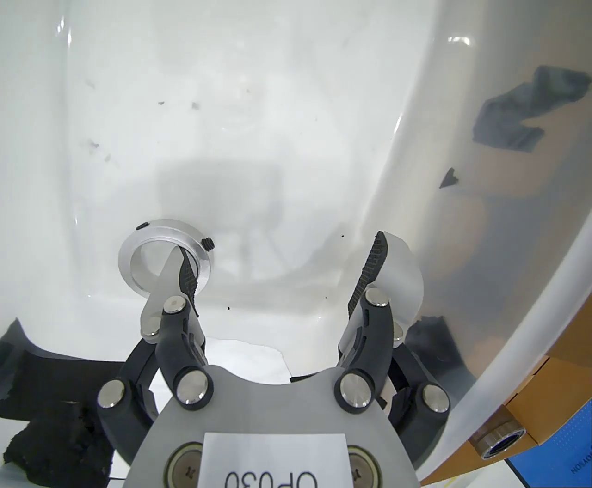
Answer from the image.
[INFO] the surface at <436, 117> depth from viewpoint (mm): 108
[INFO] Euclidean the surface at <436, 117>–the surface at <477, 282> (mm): 83
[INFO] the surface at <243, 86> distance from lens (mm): 107
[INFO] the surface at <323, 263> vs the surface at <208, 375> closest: surface at <208, 375>
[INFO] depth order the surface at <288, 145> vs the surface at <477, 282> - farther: surface at <288, 145>
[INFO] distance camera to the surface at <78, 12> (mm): 87
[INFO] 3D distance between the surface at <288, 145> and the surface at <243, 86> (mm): 35
